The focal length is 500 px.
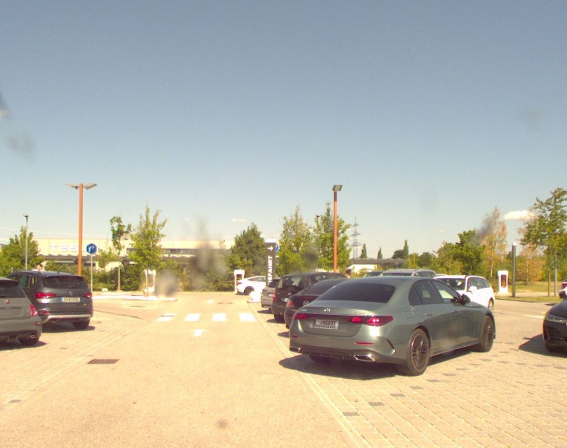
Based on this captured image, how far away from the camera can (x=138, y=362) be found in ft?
27.6

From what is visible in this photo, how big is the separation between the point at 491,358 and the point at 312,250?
18.1 m

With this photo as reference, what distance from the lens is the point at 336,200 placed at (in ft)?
90.3

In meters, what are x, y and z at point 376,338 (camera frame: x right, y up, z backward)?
(1.25, -1.59, -7.06)

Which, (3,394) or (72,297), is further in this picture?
(72,297)

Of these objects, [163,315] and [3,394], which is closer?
[3,394]

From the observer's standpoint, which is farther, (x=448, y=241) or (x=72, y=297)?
(x=448, y=241)

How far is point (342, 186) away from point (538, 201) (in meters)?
12.2

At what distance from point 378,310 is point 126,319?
12.1 meters

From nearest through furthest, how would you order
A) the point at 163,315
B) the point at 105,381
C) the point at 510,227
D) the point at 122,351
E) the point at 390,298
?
the point at 105,381 → the point at 390,298 → the point at 122,351 → the point at 163,315 → the point at 510,227

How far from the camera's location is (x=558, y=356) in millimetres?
9374

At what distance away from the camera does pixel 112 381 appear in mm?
6815

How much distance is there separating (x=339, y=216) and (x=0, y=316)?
2122cm

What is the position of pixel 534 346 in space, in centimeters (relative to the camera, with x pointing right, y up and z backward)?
(501, -248, -1063)

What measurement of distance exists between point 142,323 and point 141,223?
12348 millimetres

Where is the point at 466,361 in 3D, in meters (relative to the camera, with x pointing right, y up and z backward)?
(3.03, -2.32, -8.72)

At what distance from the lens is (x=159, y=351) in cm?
955

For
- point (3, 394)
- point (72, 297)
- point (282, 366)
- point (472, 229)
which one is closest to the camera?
point (3, 394)

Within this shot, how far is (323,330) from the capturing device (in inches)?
296

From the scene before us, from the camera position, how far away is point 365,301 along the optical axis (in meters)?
7.62

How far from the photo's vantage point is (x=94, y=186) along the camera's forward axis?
973 inches

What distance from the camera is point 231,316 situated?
57.9 feet

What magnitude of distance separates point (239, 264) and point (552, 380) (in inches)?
1374
